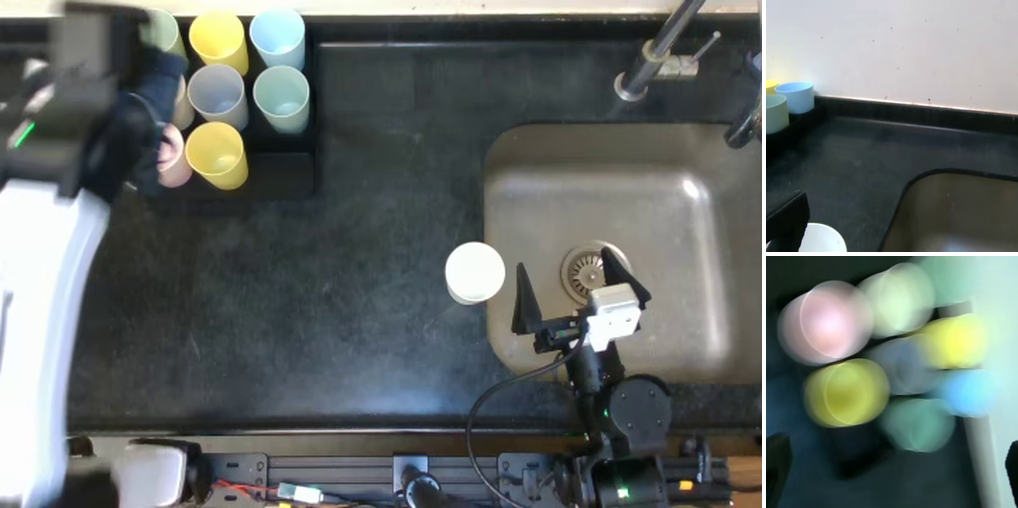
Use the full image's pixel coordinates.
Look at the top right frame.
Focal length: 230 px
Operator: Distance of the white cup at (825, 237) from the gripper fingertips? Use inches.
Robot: 4.7 in.
